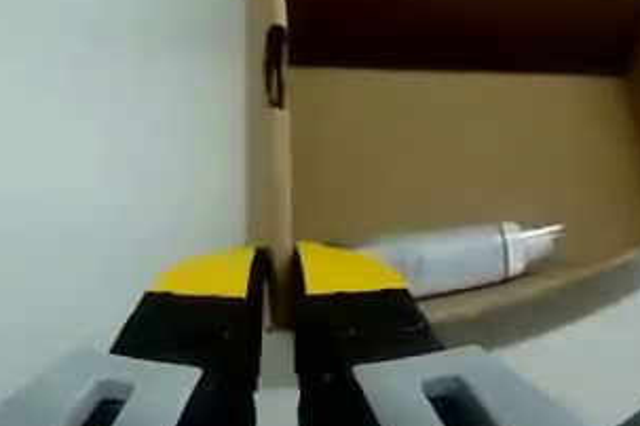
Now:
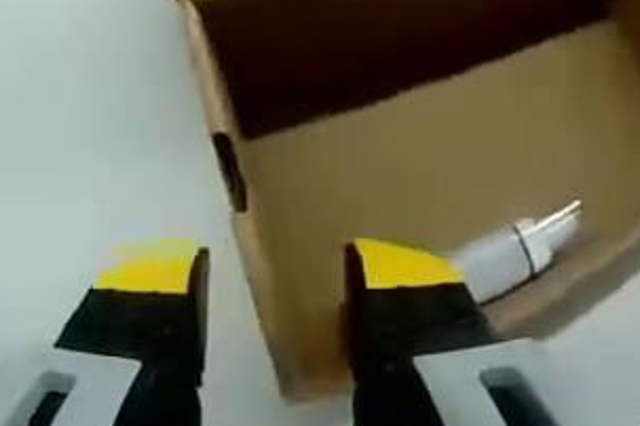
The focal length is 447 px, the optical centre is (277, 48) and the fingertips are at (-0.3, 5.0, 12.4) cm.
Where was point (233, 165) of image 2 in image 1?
[277, 63]
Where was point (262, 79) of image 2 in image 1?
[309, 11]
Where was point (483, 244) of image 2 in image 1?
[472, 232]
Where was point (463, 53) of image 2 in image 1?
[491, 56]
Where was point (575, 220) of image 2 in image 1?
[552, 242]
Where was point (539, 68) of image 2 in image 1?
[550, 97]
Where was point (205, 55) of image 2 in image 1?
out of view
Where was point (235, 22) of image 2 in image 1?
out of view
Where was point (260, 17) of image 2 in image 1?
out of view
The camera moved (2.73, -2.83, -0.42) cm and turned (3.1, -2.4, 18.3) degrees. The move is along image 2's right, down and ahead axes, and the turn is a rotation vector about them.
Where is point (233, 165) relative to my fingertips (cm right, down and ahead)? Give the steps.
In image 1: (277, 63)
Lens distortion: small
With the camera's turn undone = (277, 63) rotated by (-3.1, 2.4, -18.3) degrees = (304, 83)
Disparity in y = 83 - 165 = -82 px
Pixels from centre = 83 - 48 = 35 px
Depth = (focal length × move down - pixels from centre × move ahead) / disparity = (447 × (-2.83) - 35 × (-0.42)) / (-82) = (-1265.01 - (-14.7)) / (-82) = -1250.31 / (-82) = 15.2 cm
Right of the camera ≈ -1.6 cm
Down from the camera ≈ 4.1 cm
Offset = (right, down, depth) - fingertips = (-1.6, 4.1, 15.2) - (-0.3, 5.0, 12.4) = (-1.3, -0.9, 2.8) cm
If I closed now, would that point be between the fingertips? no
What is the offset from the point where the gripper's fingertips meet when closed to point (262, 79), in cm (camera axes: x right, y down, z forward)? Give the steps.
In image 1: (309, 11)
Lens distortion: small
With the camera's turn undone = (309, 11) rotated by (-3.1, 2.4, -18.3) degrees = (318, 24)
Disparity in x = 318 - 262 = 56 px
Pixels from centre = 318 - 277 = 41 px
Depth = (focal length × move right - pixels from centre × move ahead) / disparity = (447 × 2.73 - 41 × (-0.42)) / 56 = (1220.31 - (-17.22)) / 56 = 1237.53 / 56 = 22.1 cm
Right of the camera = (x - centre x) × depth / focal length = (262 - 277) × 22.1 / 447 = -0.7 cm
Down from the camera = (y - centre y) × depth / focal length = (79 - 48) × 22.1 / 447 = 1.5 cm
Offset = (right, down, depth) - fingertips = (-0.7, 1.5, 22.1) - (-0.3, 5.0, 12.4) = (-0.4, -3.5, 9.7) cm
If I closed now, would that point be between the fingertips? no
